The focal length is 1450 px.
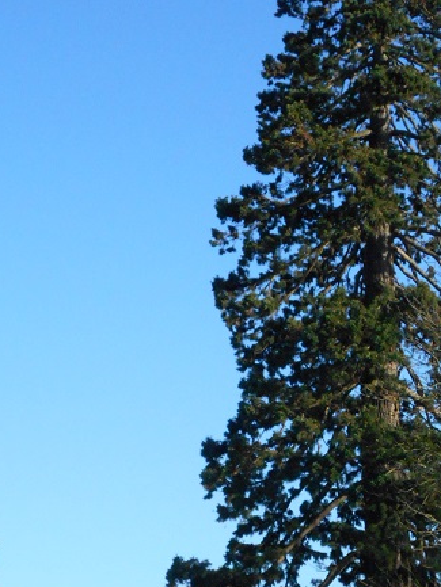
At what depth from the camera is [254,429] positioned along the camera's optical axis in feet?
124

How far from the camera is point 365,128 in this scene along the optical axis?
40.8 meters

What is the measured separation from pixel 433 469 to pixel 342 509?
1309 centimetres

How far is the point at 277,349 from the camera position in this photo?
38.3 meters

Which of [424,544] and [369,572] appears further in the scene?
[369,572]

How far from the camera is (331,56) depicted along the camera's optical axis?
40.3 m

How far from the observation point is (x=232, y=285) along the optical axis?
3947cm

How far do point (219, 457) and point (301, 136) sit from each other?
871 cm

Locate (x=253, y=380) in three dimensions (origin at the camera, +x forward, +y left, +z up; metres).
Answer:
(38.18, -0.86, -2.28)

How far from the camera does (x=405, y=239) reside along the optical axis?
1541 inches

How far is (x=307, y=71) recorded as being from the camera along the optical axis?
40.2 metres

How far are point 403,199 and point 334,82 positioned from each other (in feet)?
13.0

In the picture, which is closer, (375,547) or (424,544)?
(424,544)

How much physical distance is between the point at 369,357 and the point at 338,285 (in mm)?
3549

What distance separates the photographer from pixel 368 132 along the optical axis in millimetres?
39924

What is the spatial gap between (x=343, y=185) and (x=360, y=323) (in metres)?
4.41

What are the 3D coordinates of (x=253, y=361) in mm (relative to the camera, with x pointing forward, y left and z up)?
(38755, -870, -1810)

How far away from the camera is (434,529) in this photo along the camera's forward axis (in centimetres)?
2501

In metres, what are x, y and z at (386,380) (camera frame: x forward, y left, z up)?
(35.37, -4.05, -2.12)

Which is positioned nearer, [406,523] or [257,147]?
[406,523]

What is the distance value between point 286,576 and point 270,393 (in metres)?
4.79
